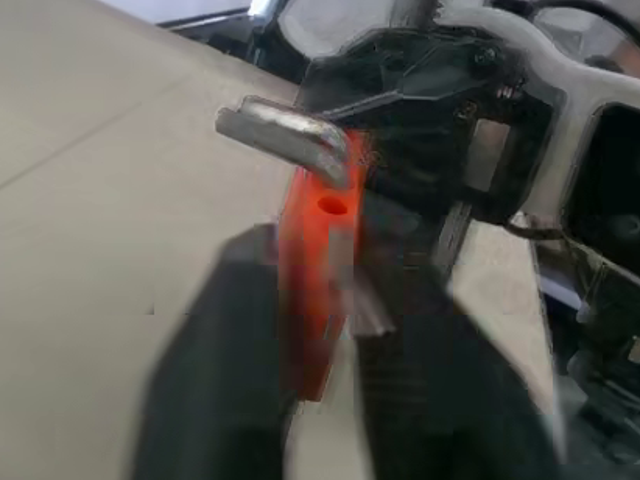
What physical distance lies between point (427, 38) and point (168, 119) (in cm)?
42.2

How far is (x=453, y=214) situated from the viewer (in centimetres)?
18.0

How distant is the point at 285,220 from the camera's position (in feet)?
0.29

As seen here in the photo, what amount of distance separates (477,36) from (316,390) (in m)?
0.12

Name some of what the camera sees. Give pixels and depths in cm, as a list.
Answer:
- grey bent metal rod [284, 133]: 8.6 cm

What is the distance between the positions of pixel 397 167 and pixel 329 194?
90 mm

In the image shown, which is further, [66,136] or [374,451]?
[66,136]

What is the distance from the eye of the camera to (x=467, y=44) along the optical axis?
6.26 inches

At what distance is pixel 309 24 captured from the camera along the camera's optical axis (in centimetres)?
77.6

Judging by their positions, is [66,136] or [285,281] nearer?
[285,281]

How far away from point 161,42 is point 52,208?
1.347 feet

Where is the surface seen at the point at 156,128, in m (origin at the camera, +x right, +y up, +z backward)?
(-0.141, 0.096, -0.517)

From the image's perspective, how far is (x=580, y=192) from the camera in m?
0.17

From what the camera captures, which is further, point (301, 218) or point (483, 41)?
point (483, 41)

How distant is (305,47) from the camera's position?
778 mm

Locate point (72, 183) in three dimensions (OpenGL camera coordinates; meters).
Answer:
(-0.170, 0.039, -0.406)

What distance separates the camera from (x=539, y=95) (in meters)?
0.17

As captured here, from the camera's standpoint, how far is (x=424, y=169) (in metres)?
0.17
